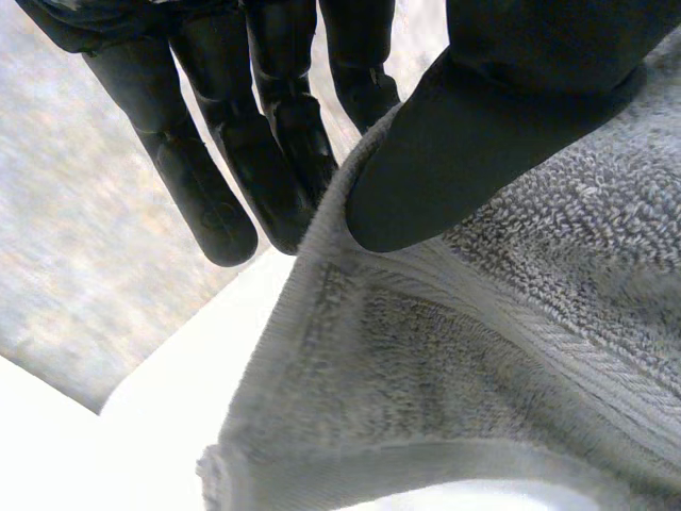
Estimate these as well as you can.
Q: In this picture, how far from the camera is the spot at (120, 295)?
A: 60.0 cm.
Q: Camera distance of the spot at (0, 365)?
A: Somewhere near 52.4 cm.
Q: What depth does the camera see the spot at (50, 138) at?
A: Roughly 51.0 cm.
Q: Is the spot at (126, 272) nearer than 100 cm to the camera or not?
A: Yes.
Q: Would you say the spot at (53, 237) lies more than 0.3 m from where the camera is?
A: Yes.
